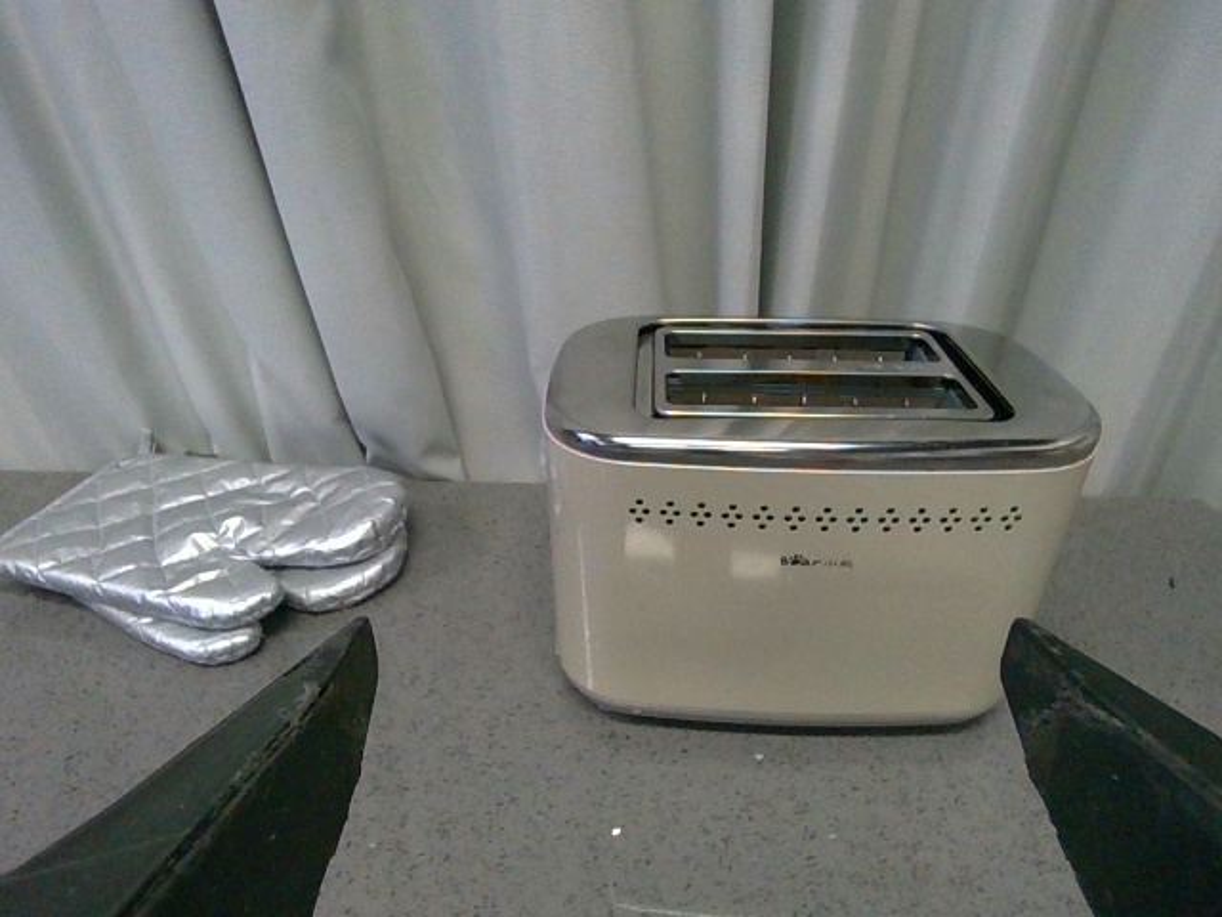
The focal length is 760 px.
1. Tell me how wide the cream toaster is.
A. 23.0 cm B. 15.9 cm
A
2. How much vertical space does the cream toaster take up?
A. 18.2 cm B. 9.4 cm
A
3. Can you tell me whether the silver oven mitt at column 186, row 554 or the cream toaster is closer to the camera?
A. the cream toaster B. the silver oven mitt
A
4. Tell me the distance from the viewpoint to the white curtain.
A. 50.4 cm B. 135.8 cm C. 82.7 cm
A
